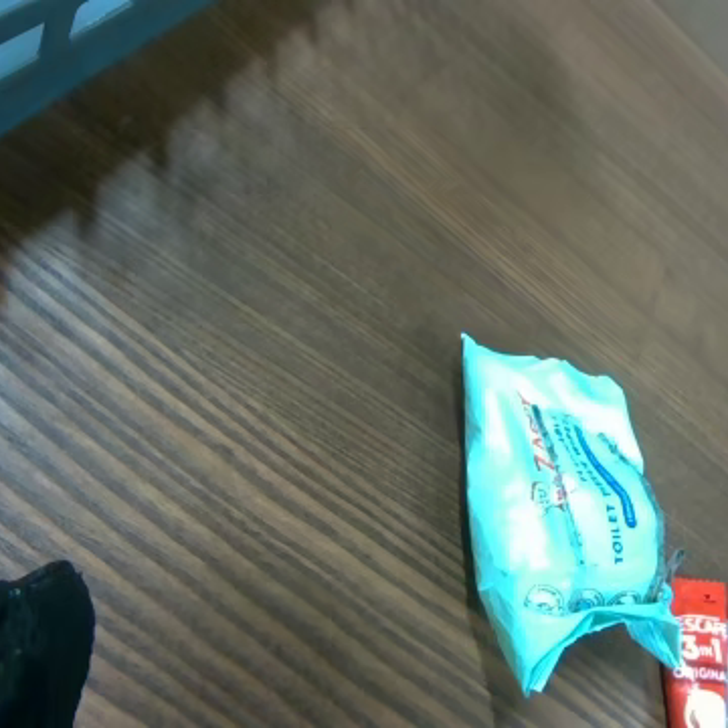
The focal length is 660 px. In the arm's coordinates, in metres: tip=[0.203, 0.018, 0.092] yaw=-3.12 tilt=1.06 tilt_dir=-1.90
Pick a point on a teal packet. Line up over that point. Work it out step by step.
Teal packet: at (567, 516)
Going straight down, the gripper lands at: (246, 654)
Error right in the picture ≈ 0.084 m
Error up in the picture ≈ 0.043 m
Picture right, in the arm's axes = (cos(yaw), sin(yaw)) = (cos(-3.12), sin(-3.12)) = (-1.000, -0.022)
Picture up, in the arm's axes = (-sin(yaw), cos(yaw)) = (0.022, -1.000)
Move = error right × picture right + error up × picture up = 0.084 × (-1.000, -0.022) + 0.043 × (0.022, -1.000) = (-0.083, -0.045) m
Target = tip + move = (0.203, 0.018) + (-0.083, -0.045) = (0.120, -0.027) m
Length of the move = √((-0.083)² + (-0.045)²) = 0.094 m
Already lined up (within 0.02 m)? 0.094 ≥ 0.02, so no
